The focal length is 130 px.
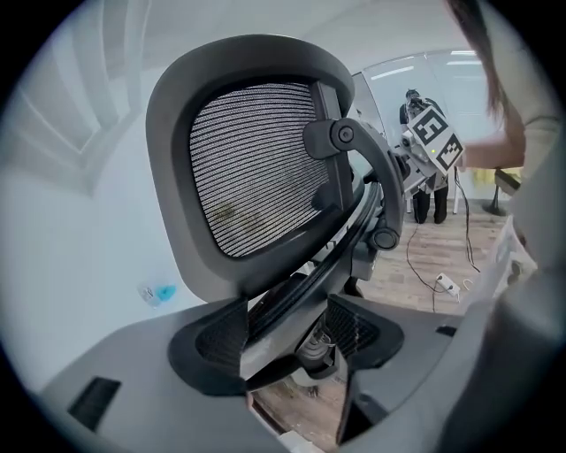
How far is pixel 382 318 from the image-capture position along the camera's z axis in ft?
0.157

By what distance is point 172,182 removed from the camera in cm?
7.4

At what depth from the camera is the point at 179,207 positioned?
0.257 ft

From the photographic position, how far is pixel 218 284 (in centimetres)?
8.8

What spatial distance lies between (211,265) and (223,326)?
0.043m

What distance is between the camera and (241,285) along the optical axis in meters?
0.091

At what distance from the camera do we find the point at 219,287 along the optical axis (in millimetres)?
89

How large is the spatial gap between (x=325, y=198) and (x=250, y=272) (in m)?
0.095

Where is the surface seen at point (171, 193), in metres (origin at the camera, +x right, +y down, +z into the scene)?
(-0.080, -0.024, 0.076)

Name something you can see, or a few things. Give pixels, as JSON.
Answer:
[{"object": "headrest", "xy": [257, 168]}]

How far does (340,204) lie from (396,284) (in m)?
1.288

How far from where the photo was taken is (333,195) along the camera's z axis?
0.410ft

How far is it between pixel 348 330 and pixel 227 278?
87 mm

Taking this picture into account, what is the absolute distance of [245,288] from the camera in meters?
0.093

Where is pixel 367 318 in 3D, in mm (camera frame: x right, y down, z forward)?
(41, 45, 52)
